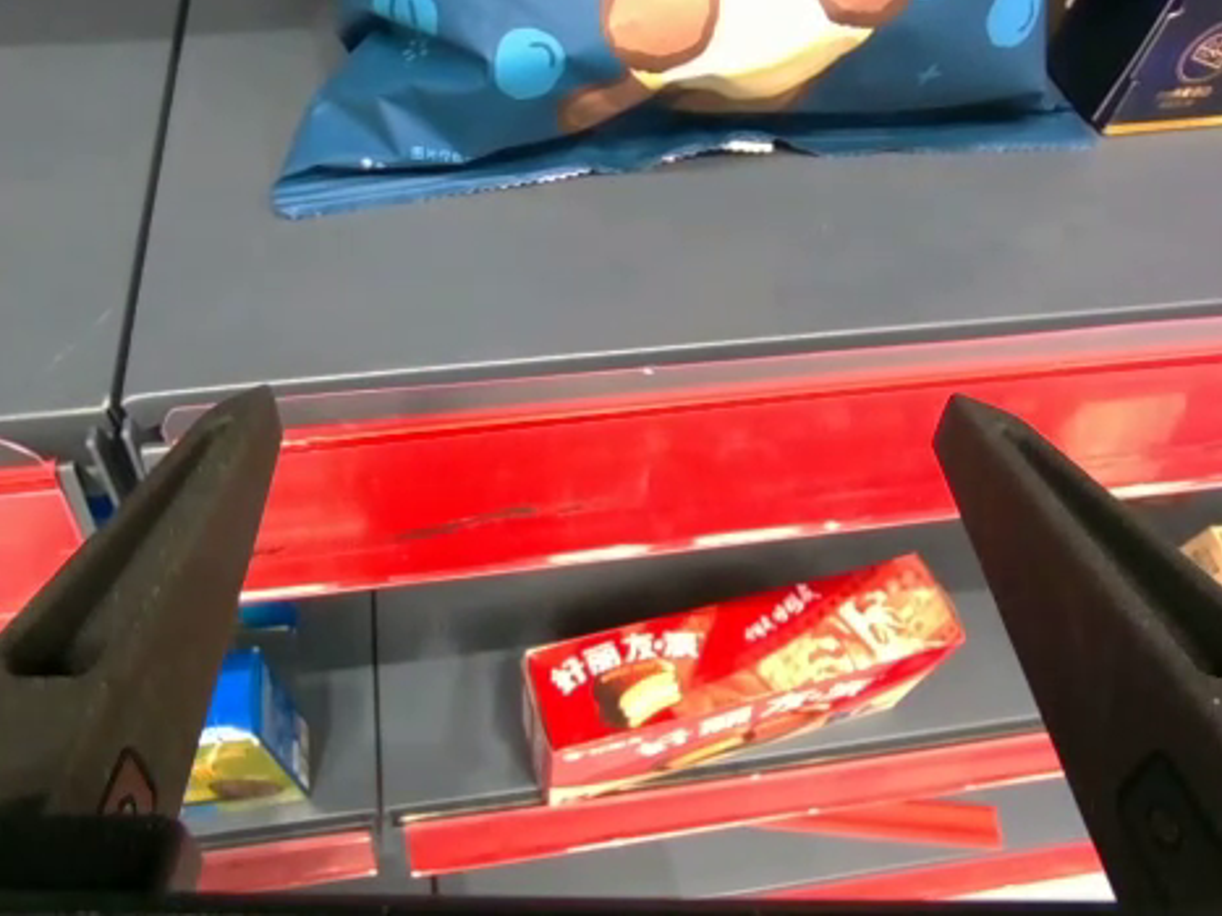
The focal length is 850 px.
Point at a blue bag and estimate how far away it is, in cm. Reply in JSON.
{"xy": [634, 51], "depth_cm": 17.7}
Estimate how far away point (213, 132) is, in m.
0.219
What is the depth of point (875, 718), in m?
0.545
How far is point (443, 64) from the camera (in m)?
0.187
